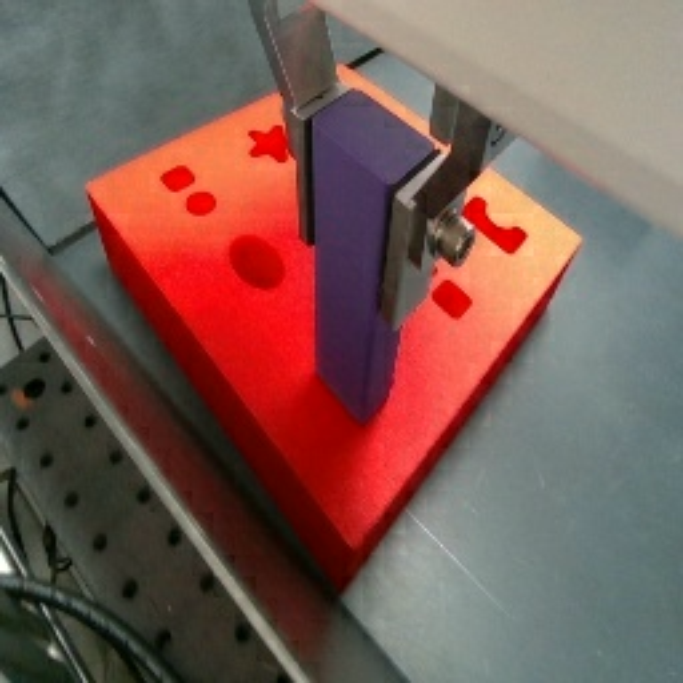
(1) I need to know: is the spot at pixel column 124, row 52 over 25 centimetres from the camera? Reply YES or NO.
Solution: YES.
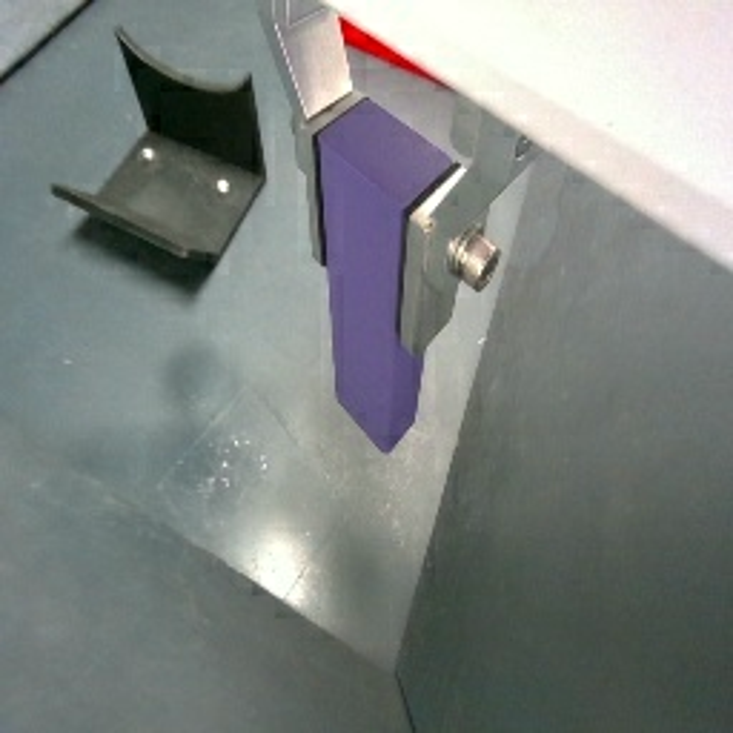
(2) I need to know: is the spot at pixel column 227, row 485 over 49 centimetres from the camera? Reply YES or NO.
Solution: NO.
